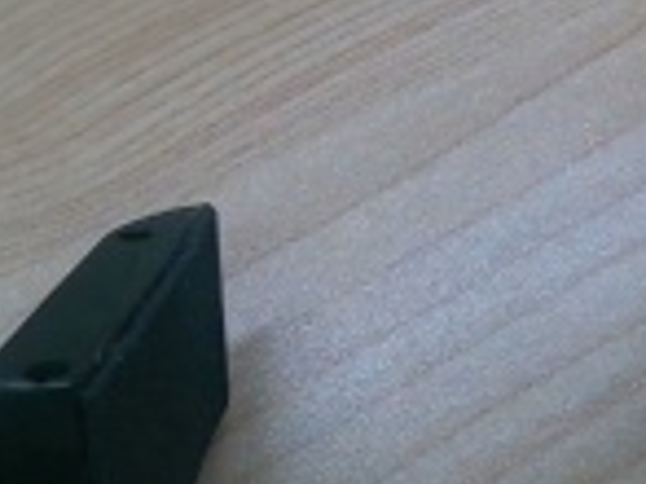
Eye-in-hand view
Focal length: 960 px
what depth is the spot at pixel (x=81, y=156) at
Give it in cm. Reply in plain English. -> Seen from the camera, the spot at pixel (x=81, y=156) lies at a depth of 12.7 centimetres.
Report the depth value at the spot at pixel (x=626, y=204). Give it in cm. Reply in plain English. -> From the viewpoint of this photo, the spot at pixel (x=626, y=204) is 11.7 centimetres away.
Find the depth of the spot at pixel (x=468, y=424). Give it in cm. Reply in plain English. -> The camera sees the spot at pixel (x=468, y=424) at a depth of 10.5 centimetres.
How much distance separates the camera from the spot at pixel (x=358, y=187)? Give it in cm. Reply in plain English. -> Looking through the camera, the spot at pixel (x=358, y=187) is about 12.1 centimetres away.
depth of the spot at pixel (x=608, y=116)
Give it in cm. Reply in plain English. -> Judging by eye, the spot at pixel (x=608, y=116) is 12.3 centimetres from the camera.
